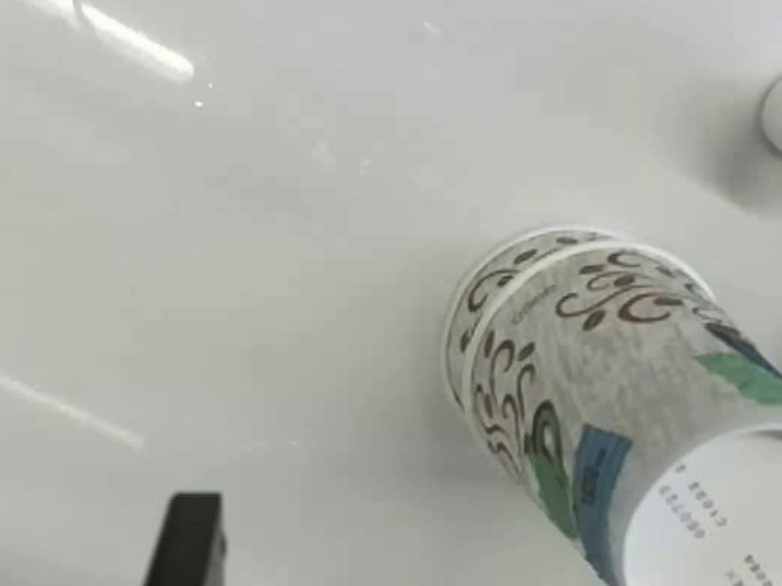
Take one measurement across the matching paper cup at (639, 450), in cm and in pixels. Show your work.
True size ≈ 6.7 cm
Endpoints: (555, 527), (755, 346)
Size in the image = sqrt((755 - 555)^2 + (527 - 346)^2) = 270 px
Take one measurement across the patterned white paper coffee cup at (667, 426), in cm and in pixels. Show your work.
True size ≈ 6.6 cm
Endpoints: (558, 526), (754, 348)
Size in the image = sqrt((754 - 558)^2 + (526 - 348)^2) = 265 px
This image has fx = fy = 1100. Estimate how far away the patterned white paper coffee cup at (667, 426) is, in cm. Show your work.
Depth = focal length * true size / size in the image = 1100 * 6.6 / 265 = 27.4 cm
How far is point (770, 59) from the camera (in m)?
0.354
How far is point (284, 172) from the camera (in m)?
0.357
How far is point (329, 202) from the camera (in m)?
0.361
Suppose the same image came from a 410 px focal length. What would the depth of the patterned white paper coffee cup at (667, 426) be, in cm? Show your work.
Depth = focal length * true size / size in the image = 410 * 6.6 / 265 = 10.2 cm
